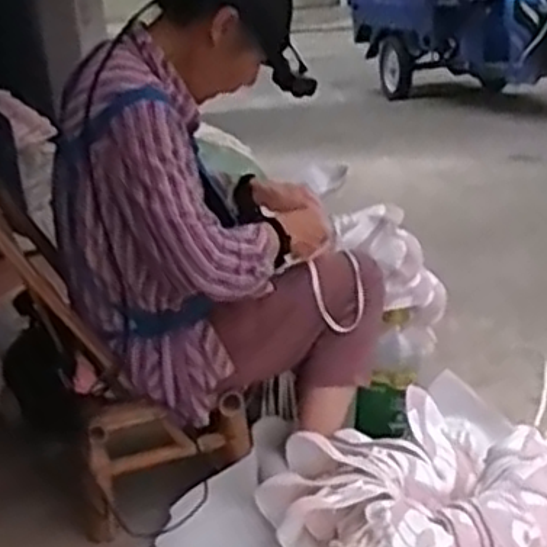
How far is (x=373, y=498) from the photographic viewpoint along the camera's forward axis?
4.204ft

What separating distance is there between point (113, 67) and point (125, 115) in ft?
0.32

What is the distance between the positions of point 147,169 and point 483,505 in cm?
69.2

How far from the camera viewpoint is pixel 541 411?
1941 millimetres

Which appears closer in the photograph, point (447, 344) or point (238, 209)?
point (238, 209)

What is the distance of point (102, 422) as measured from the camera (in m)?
1.47

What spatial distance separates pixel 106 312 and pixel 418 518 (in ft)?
1.89

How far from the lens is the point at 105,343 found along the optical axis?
1.45 m

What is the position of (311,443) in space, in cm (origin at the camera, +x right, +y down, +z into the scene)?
(5.8, 26.0, 137.8)

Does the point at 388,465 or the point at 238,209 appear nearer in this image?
the point at 388,465

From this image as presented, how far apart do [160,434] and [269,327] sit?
0.27m

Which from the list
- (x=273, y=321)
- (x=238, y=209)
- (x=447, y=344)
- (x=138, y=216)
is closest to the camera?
(x=138, y=216)

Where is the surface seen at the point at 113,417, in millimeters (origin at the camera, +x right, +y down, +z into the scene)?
(-259, 234, 1481)

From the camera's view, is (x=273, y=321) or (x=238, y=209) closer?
(x=273, y=321)

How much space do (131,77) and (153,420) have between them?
0.54m

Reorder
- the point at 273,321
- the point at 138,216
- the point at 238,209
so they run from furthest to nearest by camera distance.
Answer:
the point at 238,209 > the point at 273,321 > the point at 138,216

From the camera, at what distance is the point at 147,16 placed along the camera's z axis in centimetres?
147.3

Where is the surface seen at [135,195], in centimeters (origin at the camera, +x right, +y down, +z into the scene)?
(-19.0, -10.5, 130.8)

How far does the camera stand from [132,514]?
5.147 ft

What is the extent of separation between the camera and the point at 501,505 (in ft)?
4.29

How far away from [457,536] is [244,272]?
49.0cm

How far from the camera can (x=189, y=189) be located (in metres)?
1.28

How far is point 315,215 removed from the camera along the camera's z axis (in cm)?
154.1
